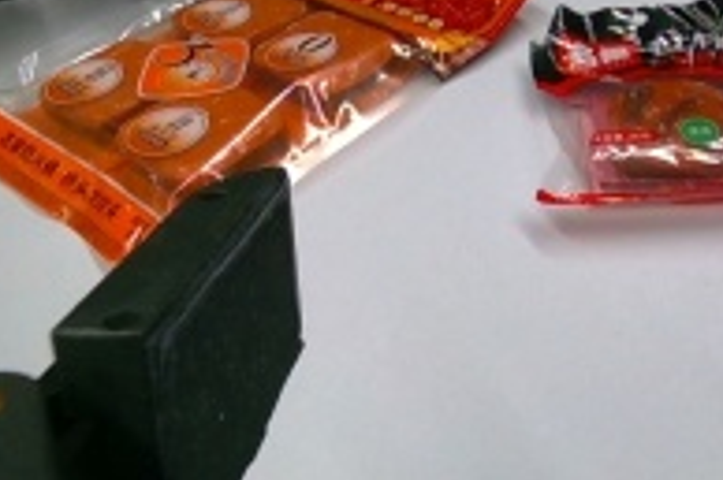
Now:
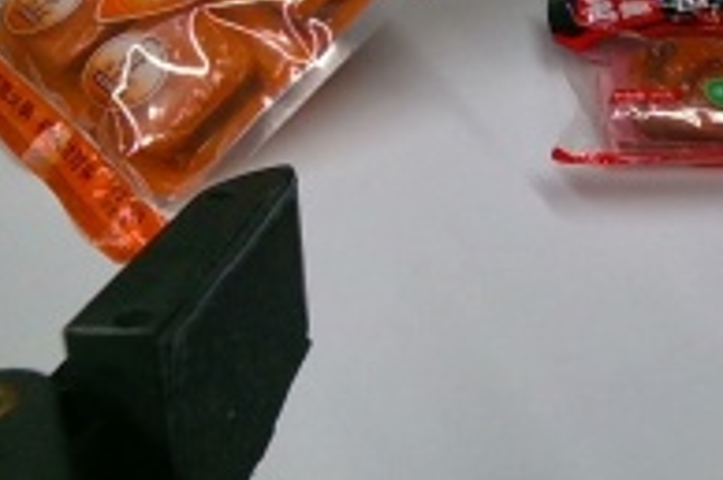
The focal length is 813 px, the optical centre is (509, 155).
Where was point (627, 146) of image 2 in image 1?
[608, 186]
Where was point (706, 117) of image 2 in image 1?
[682, 155]
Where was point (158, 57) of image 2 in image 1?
moved
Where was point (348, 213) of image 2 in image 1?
[344, 258]
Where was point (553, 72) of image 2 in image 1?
[537, 118]
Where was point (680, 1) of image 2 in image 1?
[657, 46]
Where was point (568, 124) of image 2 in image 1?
[551, 167]
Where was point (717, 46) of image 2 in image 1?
[692, 87]
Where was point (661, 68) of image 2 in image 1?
[639, 110]
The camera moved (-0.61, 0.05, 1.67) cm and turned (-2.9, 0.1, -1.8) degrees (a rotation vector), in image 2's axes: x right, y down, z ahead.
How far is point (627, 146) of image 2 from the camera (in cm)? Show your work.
Match in image 1: (608, 186)
Lens distortion: small
With the camera's turn undone = (608, 186) rotated by (2.9, -0.1, 1.8) degrees = (606, 148)
Disparity in x = 606 - 627 = -21 px
Pixels from centre = 606 - 509 = 97 px
Depth = (focal length · move right - pixels from centre · move ahead) / disparity = (813 · (-0.61) - 97 · 1.67) / (-21) = (-495.93 - 161.99) / (-21) = -657.92 / (-21) = 31.3 cm
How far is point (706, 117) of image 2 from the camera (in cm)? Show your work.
Match in image 1: (682, 155)
Lens distortion: small
With the camera's turn undone = (682, 155) rotated by (2.9, -0.1, 1.8) degrees = (681, 119)
Disparity in x = 681 - 706 = -25 px
Pixels from centre = 681 - 509 = 172 px
Depth = (focal length · move right - pixels from centre · move ahead) / disparity = (813 · (-0.61) - 172 · 1.67) / (-25) = (-495.93 - 287.24) / (-25) = -783.17 / (-25) = 31.3 cm
